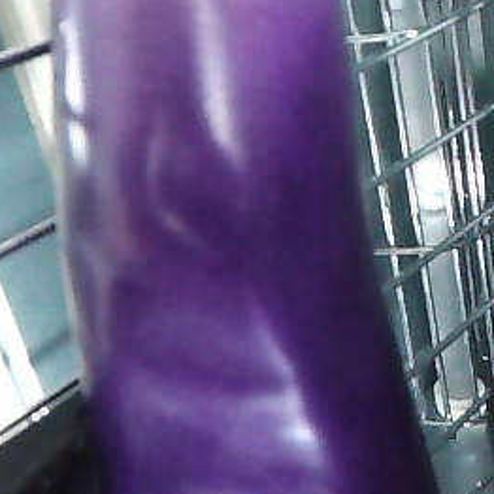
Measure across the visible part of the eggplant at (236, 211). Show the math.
Actual span ≈ 3.6 cm
Endpoints: (65, 242), (358, 189)
Span in the image = √((358 − 65)² + (242 − 189)²) = 298 px
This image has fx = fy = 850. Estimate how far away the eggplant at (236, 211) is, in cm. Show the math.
Distance = focal length × actual span / span in the image = 850 × 3.6 / 298 = 10.3 cm
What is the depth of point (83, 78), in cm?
9.8
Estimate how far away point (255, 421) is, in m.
0.095
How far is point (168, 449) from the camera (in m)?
0.097
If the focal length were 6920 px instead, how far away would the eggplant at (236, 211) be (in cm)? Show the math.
Distance = focal length × actual span / span in the image = 6920 × 3.6 / 298 = 83.6 cm
